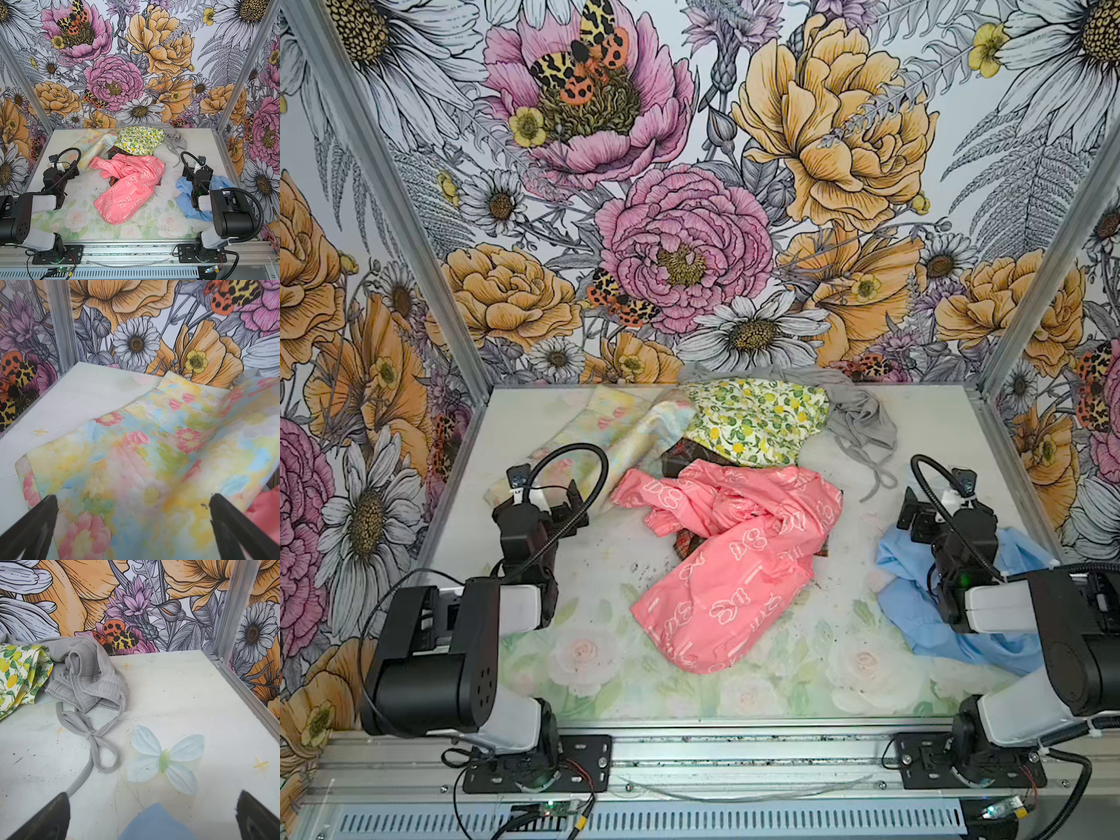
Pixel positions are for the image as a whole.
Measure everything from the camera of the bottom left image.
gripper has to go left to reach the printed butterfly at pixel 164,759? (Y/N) N
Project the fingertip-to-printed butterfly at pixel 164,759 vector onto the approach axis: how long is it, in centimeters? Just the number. 10.6
